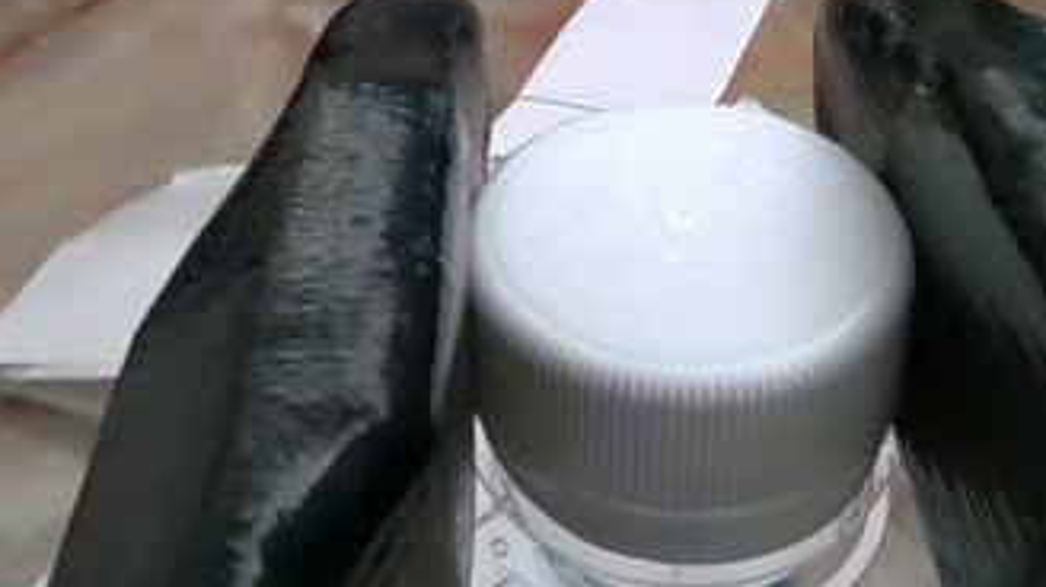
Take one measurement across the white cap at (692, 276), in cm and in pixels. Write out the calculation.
Physical span ≈ 2.9 cm
Edge pixels: (692, 110), (692, 563)
Span in pixels = 563 - 110 = 453 px
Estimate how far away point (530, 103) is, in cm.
37.8
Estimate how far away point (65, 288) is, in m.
0.362
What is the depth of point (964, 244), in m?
0.068
